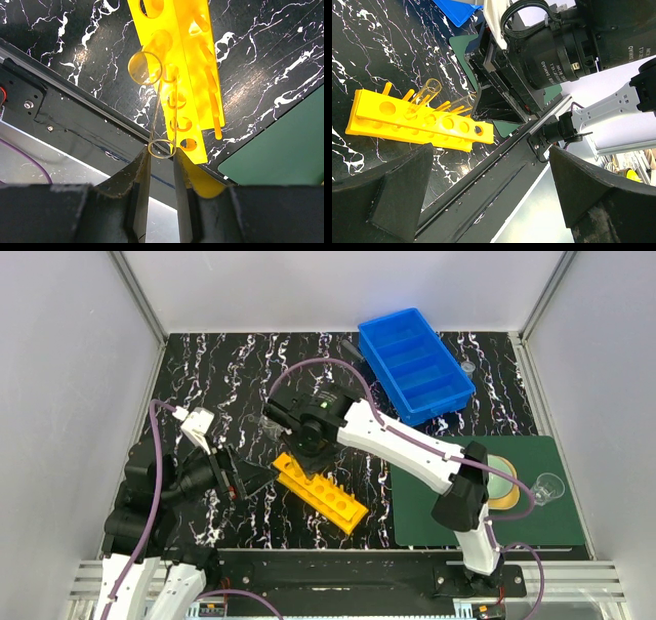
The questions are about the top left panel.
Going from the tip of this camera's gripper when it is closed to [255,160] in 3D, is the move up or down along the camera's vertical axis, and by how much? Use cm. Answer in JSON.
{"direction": "down", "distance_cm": 5.2}

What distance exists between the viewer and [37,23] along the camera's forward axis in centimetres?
26.9

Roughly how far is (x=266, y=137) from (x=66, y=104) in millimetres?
349

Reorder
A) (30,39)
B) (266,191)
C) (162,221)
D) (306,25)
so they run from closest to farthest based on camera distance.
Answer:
(266,191) < (306,25) < (30,39) < (162,221)

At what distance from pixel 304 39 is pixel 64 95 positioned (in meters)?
0.36

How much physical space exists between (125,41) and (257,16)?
0.573 feet

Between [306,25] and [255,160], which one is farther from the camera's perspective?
[255,160]

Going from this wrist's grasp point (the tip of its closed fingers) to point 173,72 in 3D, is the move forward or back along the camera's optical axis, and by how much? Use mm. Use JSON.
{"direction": "forward", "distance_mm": 49}

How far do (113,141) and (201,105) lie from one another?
18.1 centimetres

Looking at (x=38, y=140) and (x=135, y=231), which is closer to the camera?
(x=135, y=231)

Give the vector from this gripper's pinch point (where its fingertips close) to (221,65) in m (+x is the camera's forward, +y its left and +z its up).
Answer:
(0.134, -0.083, 0.103)

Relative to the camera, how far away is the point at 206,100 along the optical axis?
0.28 m

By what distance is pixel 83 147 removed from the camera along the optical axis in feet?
1.26

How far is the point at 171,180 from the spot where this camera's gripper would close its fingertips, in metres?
0.28

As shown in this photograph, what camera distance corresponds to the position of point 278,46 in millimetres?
264

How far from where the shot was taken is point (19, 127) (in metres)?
0.37

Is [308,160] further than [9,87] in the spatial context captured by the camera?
Yes

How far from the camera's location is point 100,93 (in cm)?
32.1

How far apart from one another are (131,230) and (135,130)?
0.959 ft

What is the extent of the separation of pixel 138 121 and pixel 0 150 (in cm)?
30.5

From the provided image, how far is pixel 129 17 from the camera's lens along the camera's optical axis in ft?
0.84

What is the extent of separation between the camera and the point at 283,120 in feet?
1.06

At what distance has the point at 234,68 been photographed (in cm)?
28.5

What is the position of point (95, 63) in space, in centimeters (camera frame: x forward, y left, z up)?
(29.4, 10.2, 9.0)

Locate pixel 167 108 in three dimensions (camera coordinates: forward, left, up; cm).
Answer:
(22.1, -0.4, 1.7)

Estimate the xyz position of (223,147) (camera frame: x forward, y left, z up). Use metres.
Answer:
(0.363, -0.109, -0.043)

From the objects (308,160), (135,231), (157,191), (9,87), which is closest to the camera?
(135,231)
